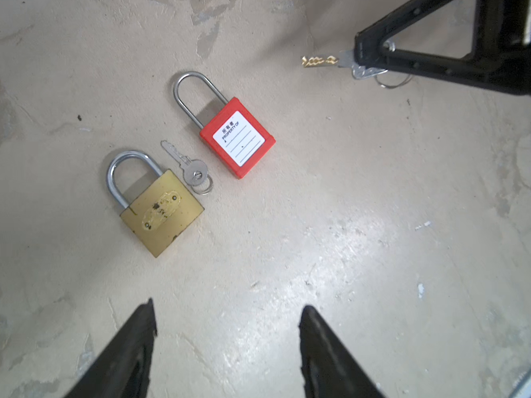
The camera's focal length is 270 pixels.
finger-to-brass padlock at 164,210 gap - 11 centimeters
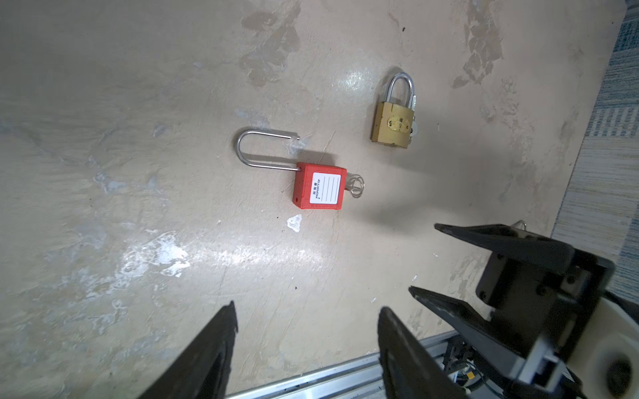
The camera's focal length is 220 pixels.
finger-to-brass padlock at 393,117 gap - 21 centimeters
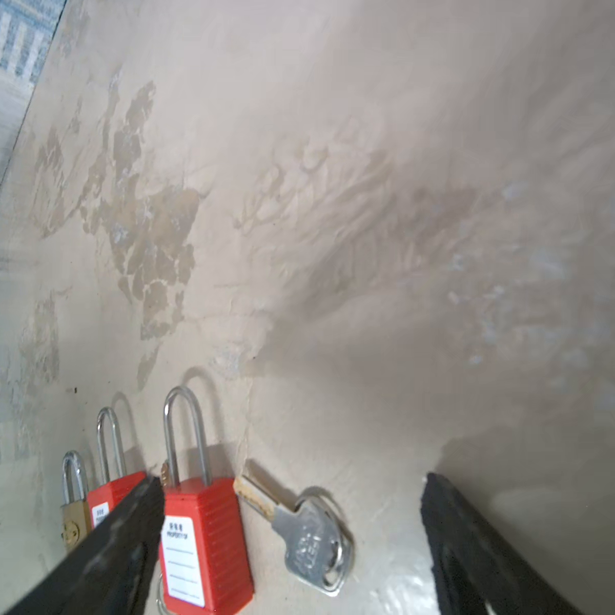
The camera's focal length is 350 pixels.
finger-to-big red padlock at 201,549 gap - 7 centimeters
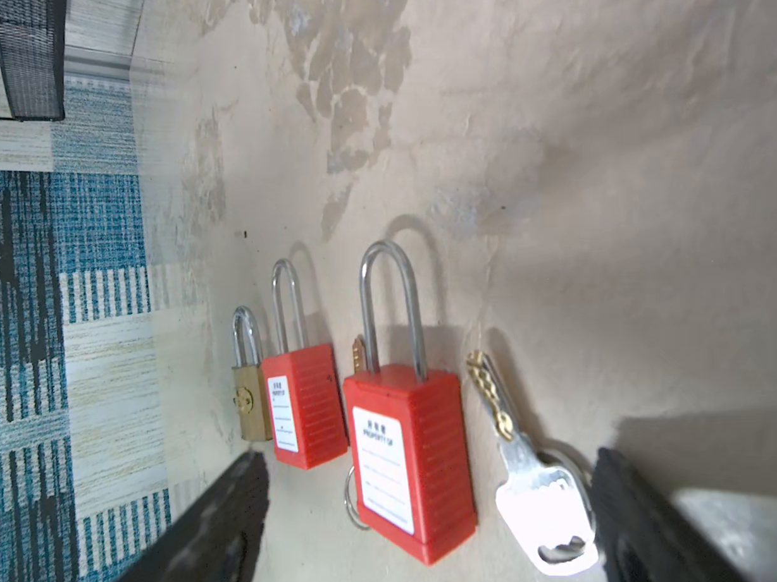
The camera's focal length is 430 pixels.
finger-to-big red padlock at 405,402 gap - 3 centimeters
